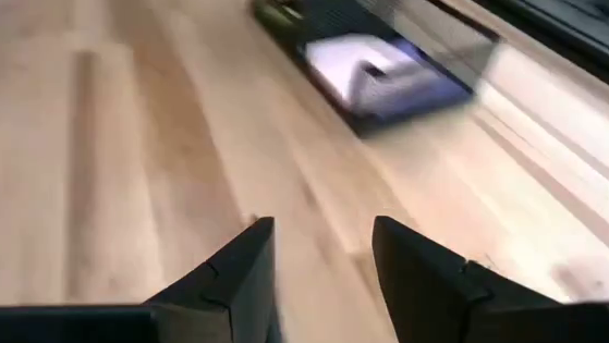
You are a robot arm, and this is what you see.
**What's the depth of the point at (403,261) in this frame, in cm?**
8.4 cm

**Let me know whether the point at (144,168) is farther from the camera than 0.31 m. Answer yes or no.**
no

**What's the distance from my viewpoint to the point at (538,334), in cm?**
4.6 cm

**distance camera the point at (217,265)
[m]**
0.070 m

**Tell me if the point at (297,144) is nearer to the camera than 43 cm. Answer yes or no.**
yes

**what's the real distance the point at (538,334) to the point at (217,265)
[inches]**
2.1 in

